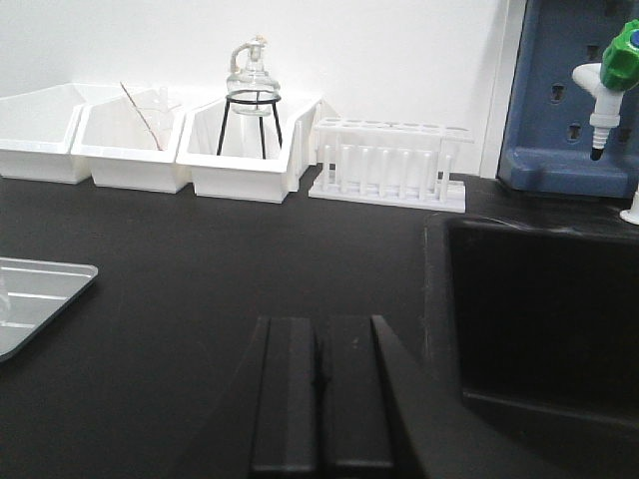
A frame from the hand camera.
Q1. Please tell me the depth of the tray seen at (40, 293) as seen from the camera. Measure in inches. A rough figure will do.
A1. 18 in.

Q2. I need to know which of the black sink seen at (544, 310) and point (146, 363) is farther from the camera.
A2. The black sink seen at (544, 310).

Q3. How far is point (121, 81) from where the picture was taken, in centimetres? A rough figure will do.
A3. 90 cm.

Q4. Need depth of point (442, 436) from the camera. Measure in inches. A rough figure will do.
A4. 3 in.

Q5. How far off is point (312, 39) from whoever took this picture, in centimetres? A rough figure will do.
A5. 80 cm.

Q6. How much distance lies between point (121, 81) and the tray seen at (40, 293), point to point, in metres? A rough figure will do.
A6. 0.56 m.

